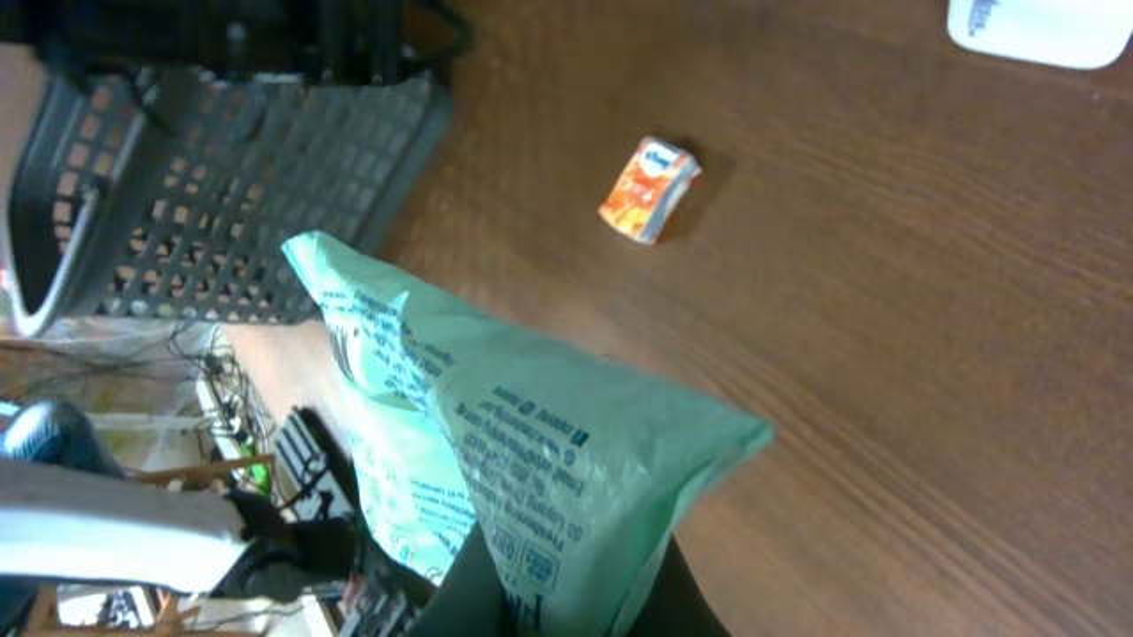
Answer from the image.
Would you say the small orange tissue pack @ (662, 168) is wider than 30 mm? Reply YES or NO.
YES

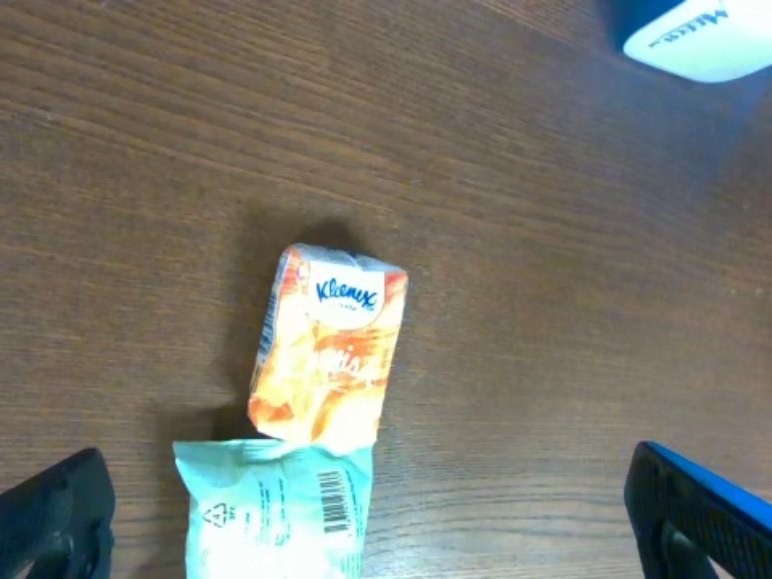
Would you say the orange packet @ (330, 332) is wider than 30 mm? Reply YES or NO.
YES

